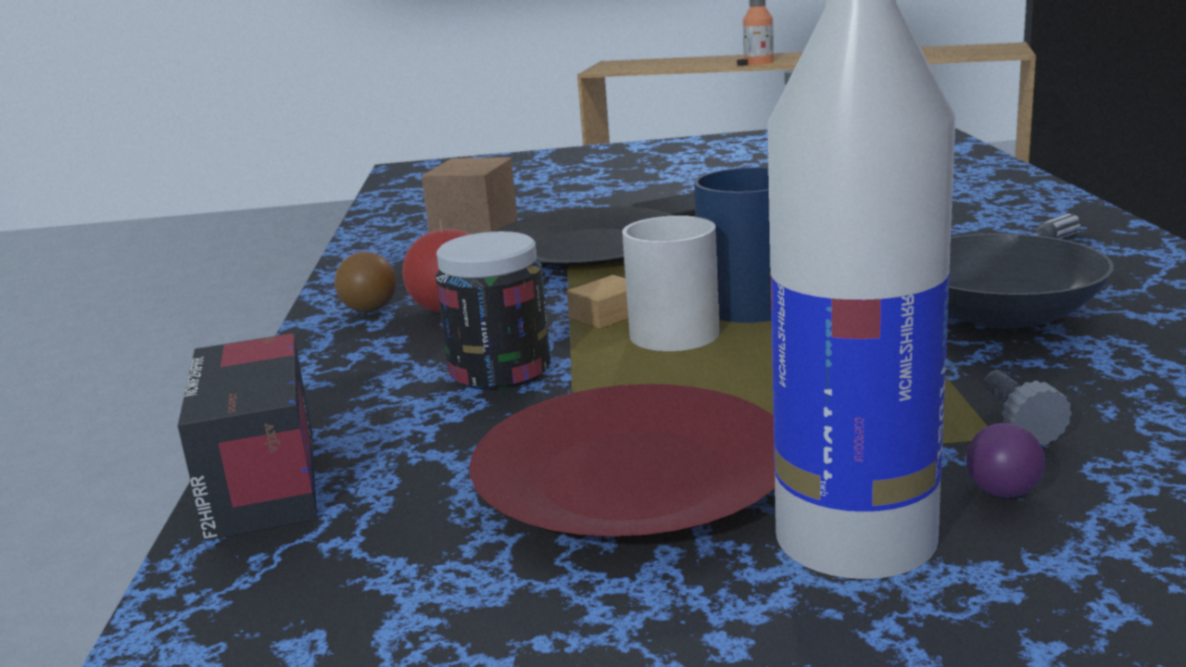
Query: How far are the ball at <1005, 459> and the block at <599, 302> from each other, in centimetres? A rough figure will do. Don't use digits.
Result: Forty centimetres.
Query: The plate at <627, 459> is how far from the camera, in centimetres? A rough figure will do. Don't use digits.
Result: Seventy-one centimetres.
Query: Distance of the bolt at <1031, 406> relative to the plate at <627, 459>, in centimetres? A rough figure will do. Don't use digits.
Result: Twenty-five centimetres.
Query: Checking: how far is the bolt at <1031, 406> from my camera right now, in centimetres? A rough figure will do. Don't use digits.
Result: Sixty-eight centimetres.
